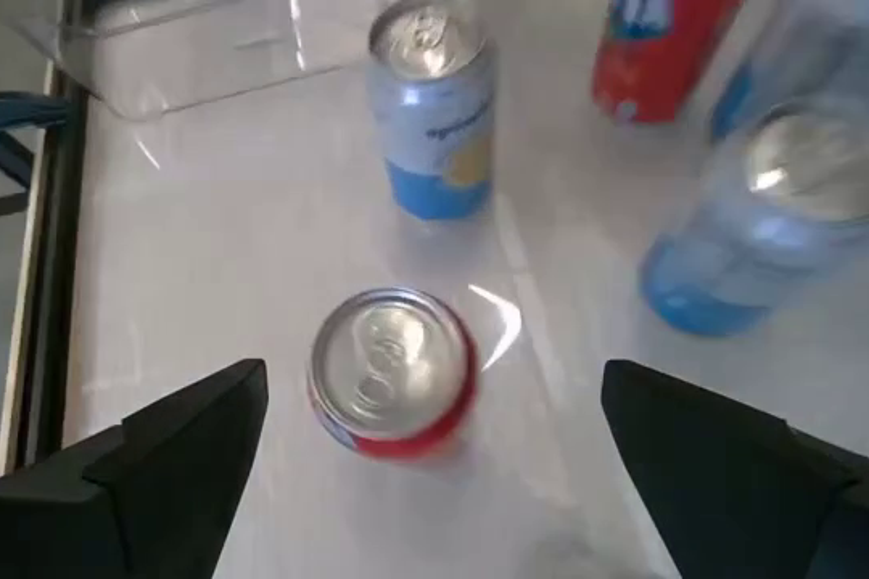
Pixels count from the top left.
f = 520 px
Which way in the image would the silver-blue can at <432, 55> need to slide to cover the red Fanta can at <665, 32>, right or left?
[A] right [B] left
A
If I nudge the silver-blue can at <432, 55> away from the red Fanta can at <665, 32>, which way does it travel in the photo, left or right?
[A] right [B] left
B
